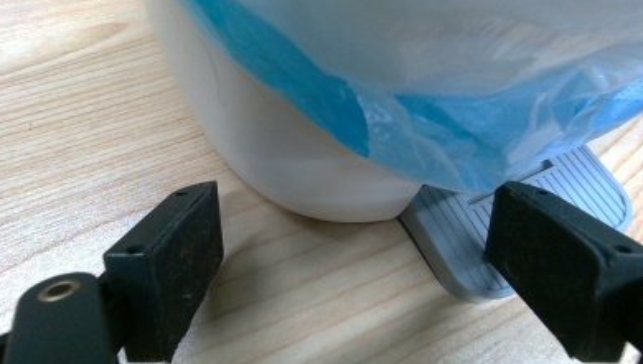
From the camera, how far is the white bin at (299, 150)? (in cm) Round it. Just the number.
8
Range to point (422, 292)? (in cm) Round it. Just the number.
11
How far back from the lens is point (437, 160)? (in cm) Round it. Just the number.
6
farther from camera: point (99, 60) than point (327, 300)? Yes or no?
Yes.
Could you estimate how far point (279, 284) is from the camera? (in cm) Round it. Just the number.
10
What is the direct line distance between the white bin at (299, 150) and point (422, 292)? (in cm) Round it. Just the number.
6
So how far away from us is point (40, 152) in this picture? (in cm) Round it. Just the number.
12
Depth to point (409, 312), please. (in cm) Round it. Just the number.
10
